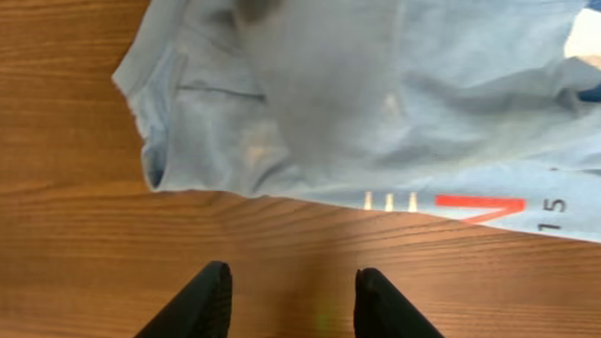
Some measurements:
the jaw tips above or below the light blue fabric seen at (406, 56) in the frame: below
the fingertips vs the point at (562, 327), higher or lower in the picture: higher
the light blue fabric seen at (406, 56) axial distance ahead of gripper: 6.2 in
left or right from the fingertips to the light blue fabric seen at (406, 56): right
